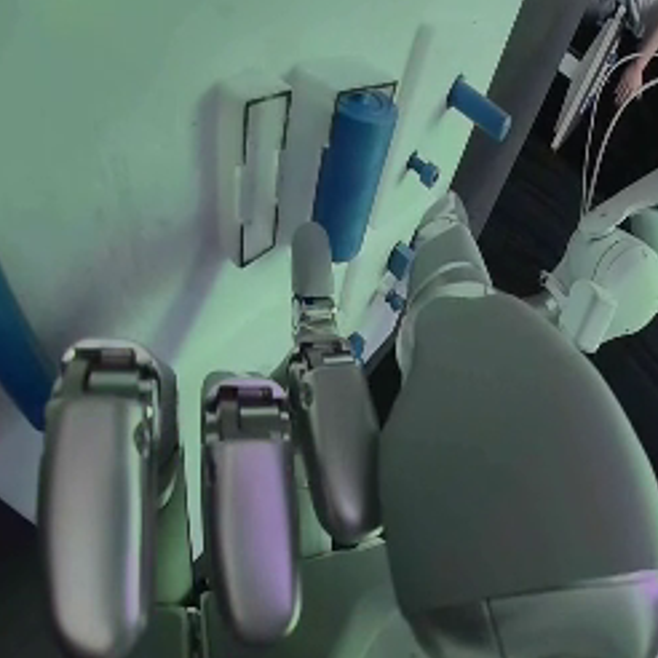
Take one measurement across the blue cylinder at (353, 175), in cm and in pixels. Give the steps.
True size ~ 2.2 cm
Edge pixels: (322, 168), (377, 181)
Size in the image = sqrt((377 - 322)**2 + (181 - 168)**2) = 57 px
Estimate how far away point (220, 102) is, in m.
0.095
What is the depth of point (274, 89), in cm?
9.9
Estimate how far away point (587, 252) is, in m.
0.314
